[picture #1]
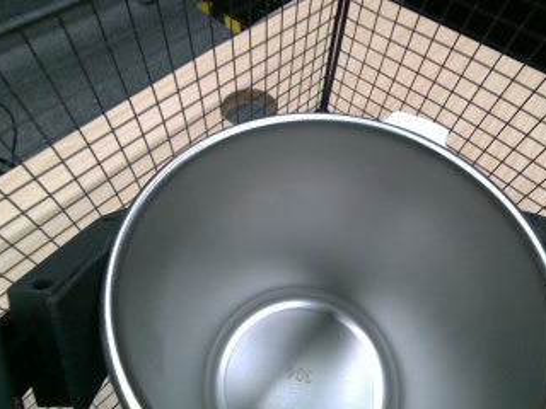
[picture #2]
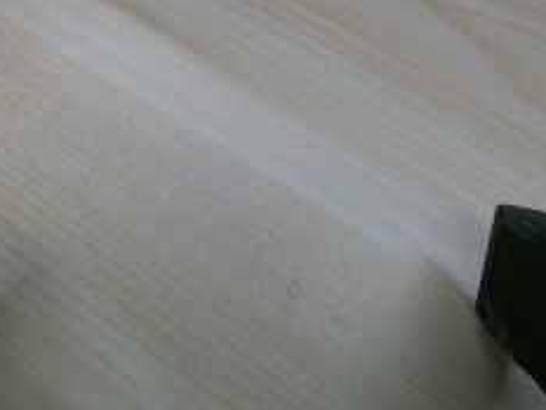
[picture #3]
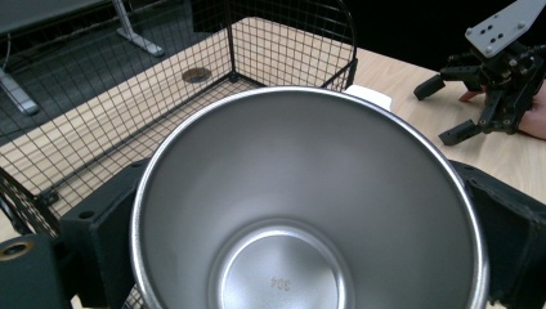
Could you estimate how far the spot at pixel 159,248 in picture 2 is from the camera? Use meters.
Roughly 0.102m.
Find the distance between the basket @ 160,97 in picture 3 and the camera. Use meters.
Roughly 0.437m.
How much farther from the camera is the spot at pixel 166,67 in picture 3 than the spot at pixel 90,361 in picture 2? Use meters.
0.406m.
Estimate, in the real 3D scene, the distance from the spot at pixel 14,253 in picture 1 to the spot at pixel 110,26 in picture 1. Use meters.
Roughly 1.522m.
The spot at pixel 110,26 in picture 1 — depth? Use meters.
Roughly 1.495m.
